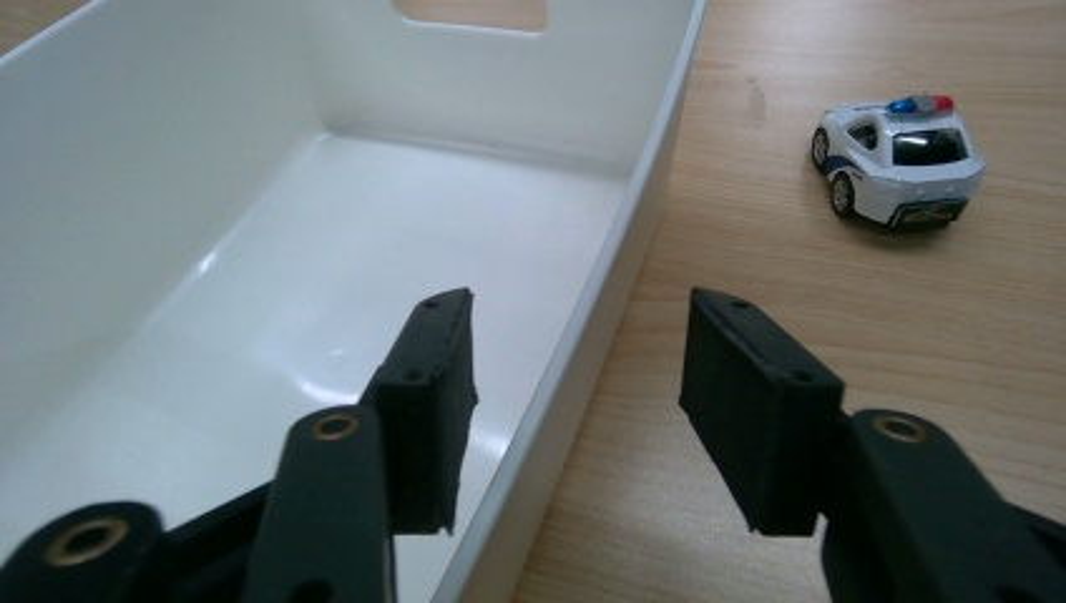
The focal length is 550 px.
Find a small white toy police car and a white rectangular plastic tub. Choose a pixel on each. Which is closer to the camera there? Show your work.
Small white toy police car: at (898, 159), depth ≈ 18.6 cm
White rectangular plastic tub: at (290, 164), depth ≈ 26.6 cm
Comparison: 18.6 < 26.6
Answer: small white toy police car
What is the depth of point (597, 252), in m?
0.22
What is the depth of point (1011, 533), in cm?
5.3
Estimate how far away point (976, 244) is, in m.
0.20
